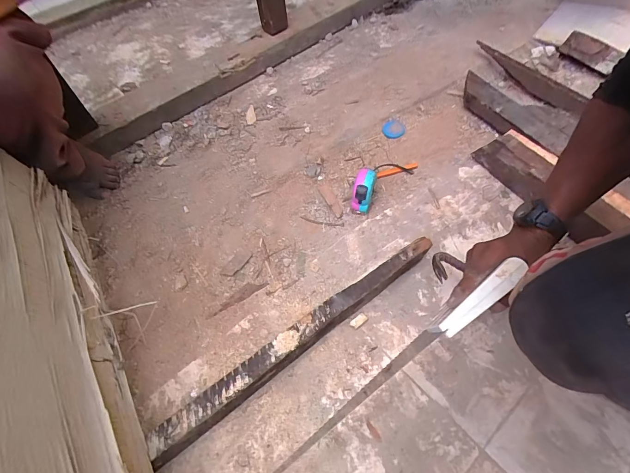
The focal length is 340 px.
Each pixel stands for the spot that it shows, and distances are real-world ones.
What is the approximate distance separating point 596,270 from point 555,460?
14.66 inches

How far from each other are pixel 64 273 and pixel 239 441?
0.361 m

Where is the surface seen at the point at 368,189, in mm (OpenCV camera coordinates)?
(107, -93, 672)

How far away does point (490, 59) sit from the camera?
927mm

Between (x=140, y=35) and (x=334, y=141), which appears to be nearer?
(x=334, y=141)

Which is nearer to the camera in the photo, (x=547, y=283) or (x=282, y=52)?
(x=547, y=283)

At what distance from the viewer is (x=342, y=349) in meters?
0.570

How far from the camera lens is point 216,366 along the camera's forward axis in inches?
22.32

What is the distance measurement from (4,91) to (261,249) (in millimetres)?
447

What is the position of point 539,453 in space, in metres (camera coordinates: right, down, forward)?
(0.315, 0.304, 0.474)

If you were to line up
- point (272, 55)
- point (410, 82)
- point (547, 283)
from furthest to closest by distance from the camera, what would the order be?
1. point (272, 55)
2. point (410, 82)
3. point (547, 283)

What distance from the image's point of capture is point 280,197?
0.762 meters

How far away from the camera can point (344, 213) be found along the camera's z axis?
722mm

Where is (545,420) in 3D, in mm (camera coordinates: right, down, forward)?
(337, 268, 494)

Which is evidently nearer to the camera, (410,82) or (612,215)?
(612,215)

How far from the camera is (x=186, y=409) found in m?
0.480

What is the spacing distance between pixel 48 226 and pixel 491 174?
2.768ft

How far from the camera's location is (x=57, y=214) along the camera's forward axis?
576 mm

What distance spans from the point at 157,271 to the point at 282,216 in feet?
0.914

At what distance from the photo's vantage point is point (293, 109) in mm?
897

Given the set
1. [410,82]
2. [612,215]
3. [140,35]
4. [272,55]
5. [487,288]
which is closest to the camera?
[487,288]

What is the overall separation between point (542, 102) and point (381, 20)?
0.570 m

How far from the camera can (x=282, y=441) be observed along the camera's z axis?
1.657 ft
